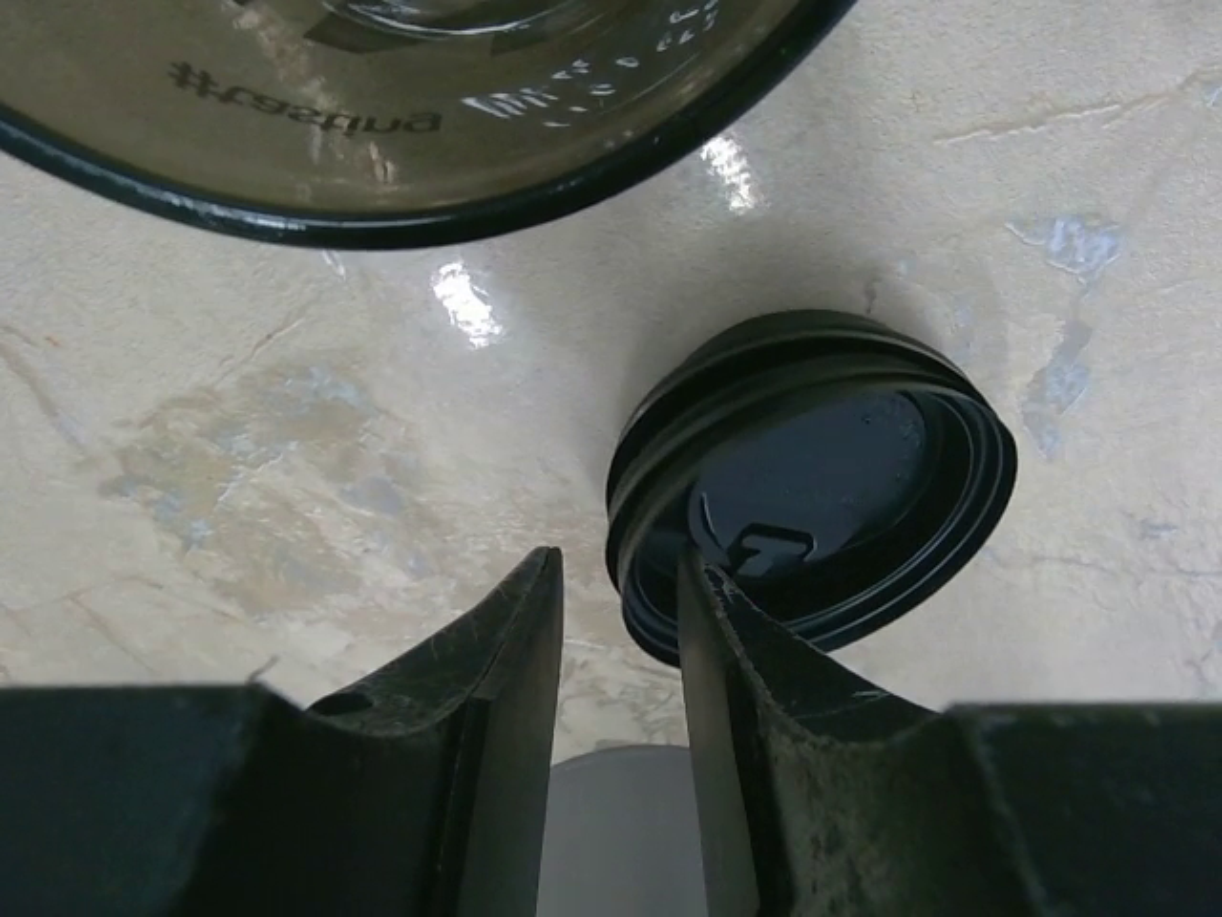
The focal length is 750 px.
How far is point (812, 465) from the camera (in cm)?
17.8
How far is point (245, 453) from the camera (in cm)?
18.5
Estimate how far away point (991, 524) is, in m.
0.184
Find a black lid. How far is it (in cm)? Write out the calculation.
Position in the image: (825, 457)
Opposite edges: (608, 498), (1015, 463)
Apparent size = √((1015 − 608)² + (498 − 463)²) = 409 px
Actual size ≈ 9.4 cm
Depth = focal length × actual size ÷ apparent size = 750 × 9.4 ÷ 409 = 17.2 cm
